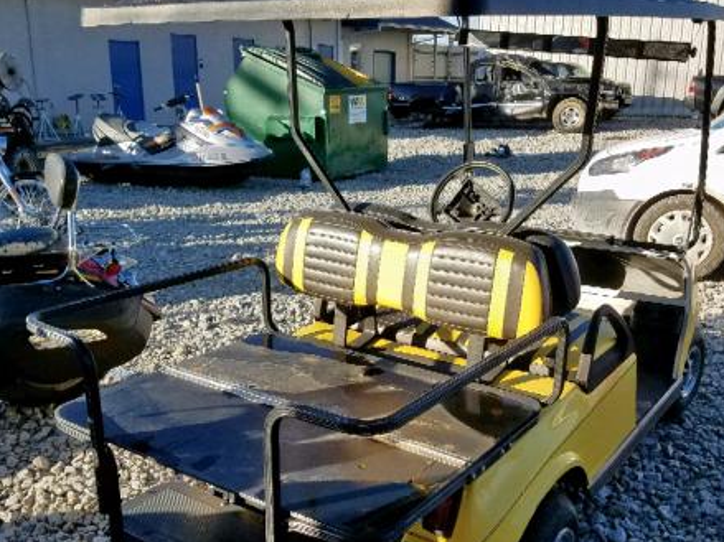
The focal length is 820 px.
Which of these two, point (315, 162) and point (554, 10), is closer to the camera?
point (554, 10)

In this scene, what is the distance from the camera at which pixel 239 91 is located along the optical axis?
12.4 m

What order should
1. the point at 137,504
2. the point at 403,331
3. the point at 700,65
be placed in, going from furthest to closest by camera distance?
1. the point at 700,65
2. the point at 403,331
3. the point at 137,504

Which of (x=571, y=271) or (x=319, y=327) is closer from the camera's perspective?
(x=571, y=271)

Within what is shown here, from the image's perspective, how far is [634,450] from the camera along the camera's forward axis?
3.61 meters

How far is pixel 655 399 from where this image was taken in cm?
390

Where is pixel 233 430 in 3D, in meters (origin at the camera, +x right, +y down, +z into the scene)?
(-0.42, 0.53, 2.66)

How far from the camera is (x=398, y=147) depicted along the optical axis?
1643cm

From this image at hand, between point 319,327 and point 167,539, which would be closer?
point 167,539

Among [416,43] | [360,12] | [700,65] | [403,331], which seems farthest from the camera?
[416,43]

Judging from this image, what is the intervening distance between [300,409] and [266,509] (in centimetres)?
37

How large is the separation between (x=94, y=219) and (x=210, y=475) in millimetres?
7721

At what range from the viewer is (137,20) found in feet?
10.00

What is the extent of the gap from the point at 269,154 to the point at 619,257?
294 inches

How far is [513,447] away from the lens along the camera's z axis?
257 centimetres

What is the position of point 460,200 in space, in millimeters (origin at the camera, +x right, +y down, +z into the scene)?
(528, -376, 4380)

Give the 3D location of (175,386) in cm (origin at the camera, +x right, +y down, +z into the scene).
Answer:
(-69, 43, 300)

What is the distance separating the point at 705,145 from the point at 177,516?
3.28 m

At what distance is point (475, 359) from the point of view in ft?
10.0

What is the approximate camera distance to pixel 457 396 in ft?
9.49

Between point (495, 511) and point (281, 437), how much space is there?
725 millimetres

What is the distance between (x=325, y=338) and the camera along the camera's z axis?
361 cm

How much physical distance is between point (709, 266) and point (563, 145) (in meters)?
10.1
